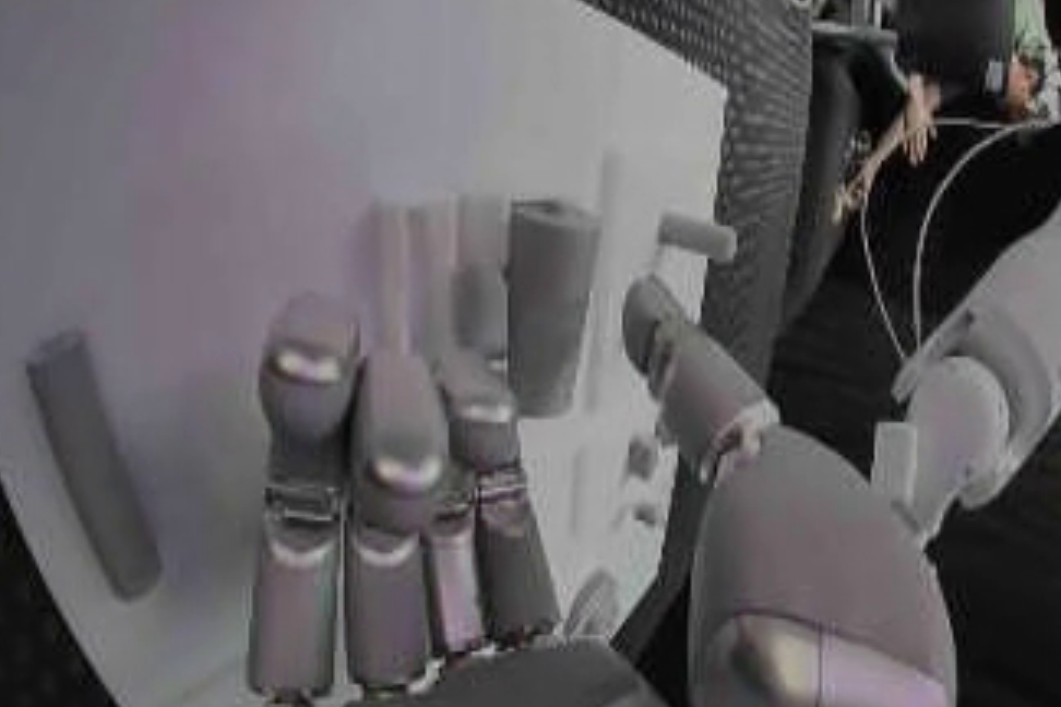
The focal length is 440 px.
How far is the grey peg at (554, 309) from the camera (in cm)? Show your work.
Actual size ≈ 2.7 cm
Edge pixels: (509, 306), (588, 312)
Size in pixels = √((588 − 509)² + (312 − 306)²) = 79 px
Distance from the camera = focal length × actual size / size in pixels = 440 × 2.7 / 79 = 15.0 cm
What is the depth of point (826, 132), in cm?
110.7
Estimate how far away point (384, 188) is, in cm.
11.4
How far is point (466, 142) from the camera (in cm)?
13.1
